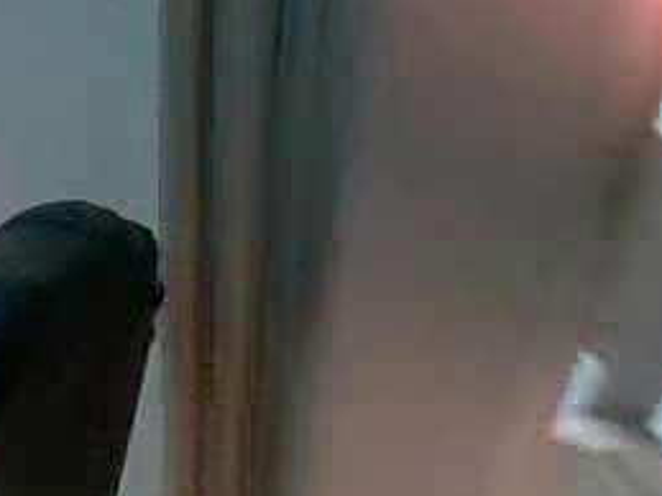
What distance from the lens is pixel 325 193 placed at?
0.10 m

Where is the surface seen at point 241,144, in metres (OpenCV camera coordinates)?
(-0.008, -0.009, 0.093)

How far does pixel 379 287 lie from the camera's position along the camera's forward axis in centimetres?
10.2

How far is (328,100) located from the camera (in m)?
0.09

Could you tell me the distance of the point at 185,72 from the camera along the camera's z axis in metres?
0.09

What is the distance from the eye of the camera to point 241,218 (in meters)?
0.10

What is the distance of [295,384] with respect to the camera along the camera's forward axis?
109 mm

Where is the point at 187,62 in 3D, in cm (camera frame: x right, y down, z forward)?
(-1.2, -1.6, 8.8)

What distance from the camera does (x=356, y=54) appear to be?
8.6cm

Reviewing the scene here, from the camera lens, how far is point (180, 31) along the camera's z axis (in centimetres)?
8.7

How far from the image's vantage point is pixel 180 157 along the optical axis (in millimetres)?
95

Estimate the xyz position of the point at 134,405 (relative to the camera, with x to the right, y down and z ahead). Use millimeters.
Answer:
(-19, 15, 101)
